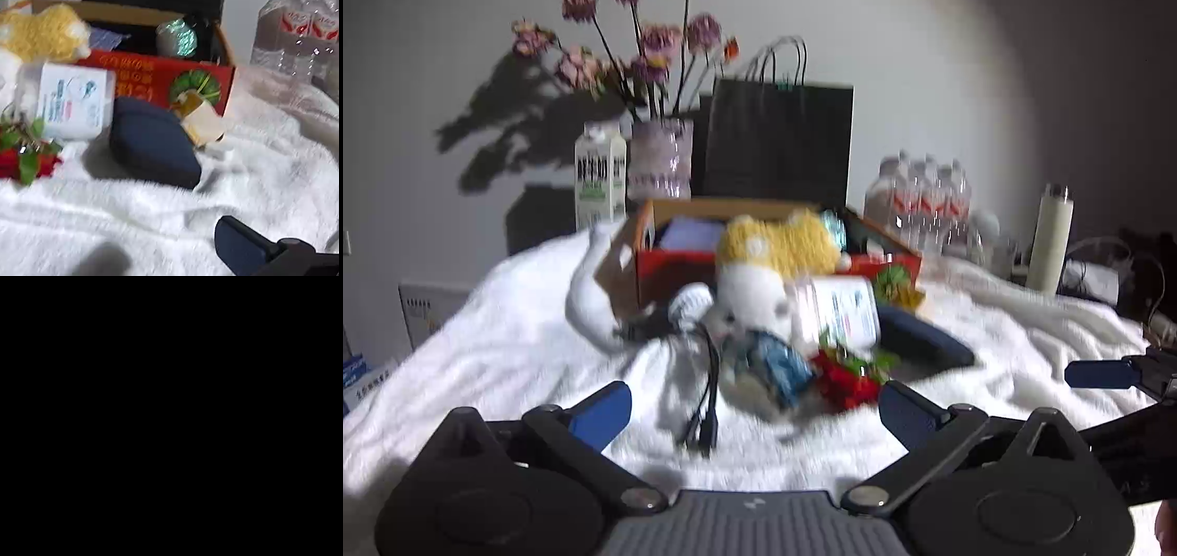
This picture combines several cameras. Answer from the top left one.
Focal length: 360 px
**Does the cardboard box at (151,75) fall at a range of less than 53 cm from the camera?**
Yes.

**Where along the depth axis is the red artificial flower sprig at (16,153), counting from the camera (centimetres)?**
22.8 cm.

**how far is the red artificial flower sprig at (16,153) from the dark blue case at (151,143) in real life
Answer in centimetres.**
9.8 cm.

**How far do you reckon the surface at (293,212) is from the surface at (145,236) (centimetres)?**
12.1 cm.

**The white labelled bottle at (74,99) is how far from the cardboard box at (151,75) (centimetres)?**
12.0 cm.

**What is the Euclidean distance between the surface at (133,269) and the surface at (110,259) (centimetres)?**
1.5 cm.

